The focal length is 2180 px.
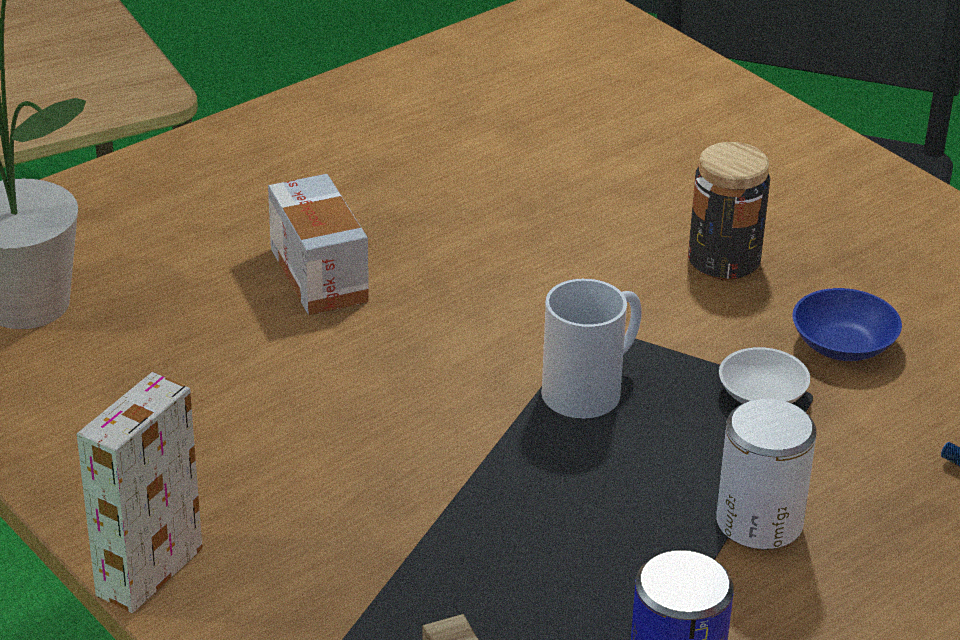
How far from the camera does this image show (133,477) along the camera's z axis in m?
1.697

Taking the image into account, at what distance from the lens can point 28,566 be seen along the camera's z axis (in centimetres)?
297.1

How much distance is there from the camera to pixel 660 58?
2505 mm

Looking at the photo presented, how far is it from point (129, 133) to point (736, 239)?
1.194m

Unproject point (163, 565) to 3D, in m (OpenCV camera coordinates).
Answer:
(-0.258, 0.200, 1.781)

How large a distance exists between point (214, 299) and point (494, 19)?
0.631 metres

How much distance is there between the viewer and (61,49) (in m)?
3.184

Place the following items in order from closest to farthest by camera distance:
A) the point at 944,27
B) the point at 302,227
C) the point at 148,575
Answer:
the point at 148,575 < the point at 302,227 < the point at 944,27

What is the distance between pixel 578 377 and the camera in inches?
76.60

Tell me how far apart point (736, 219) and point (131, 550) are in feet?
2.304

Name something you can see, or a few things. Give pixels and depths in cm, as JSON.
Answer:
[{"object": "can", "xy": [765, 473], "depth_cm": 178.2}]

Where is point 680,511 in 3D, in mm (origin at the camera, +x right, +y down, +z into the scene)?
(172, 164, 1874)

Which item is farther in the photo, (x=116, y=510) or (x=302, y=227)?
(x=302, y=227)

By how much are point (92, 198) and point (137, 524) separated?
612 mm

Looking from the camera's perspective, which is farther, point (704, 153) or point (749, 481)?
point (704, 153)

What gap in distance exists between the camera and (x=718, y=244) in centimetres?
212.5

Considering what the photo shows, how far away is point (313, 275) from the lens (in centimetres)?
206.9

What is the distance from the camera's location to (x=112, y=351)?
204.4cm
